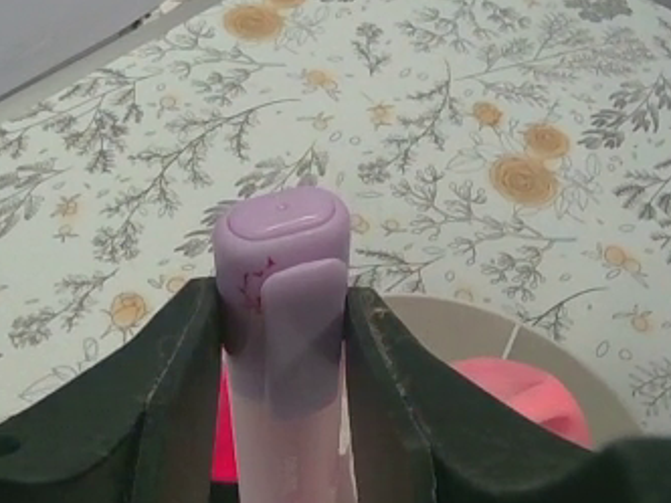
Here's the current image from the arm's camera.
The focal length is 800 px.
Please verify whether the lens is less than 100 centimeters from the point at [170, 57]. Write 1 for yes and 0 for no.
1
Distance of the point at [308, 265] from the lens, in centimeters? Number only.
13.1
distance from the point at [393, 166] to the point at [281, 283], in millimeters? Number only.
326
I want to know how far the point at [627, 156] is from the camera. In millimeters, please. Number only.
485
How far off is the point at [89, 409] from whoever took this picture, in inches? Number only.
3.4
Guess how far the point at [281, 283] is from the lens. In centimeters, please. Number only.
13.1
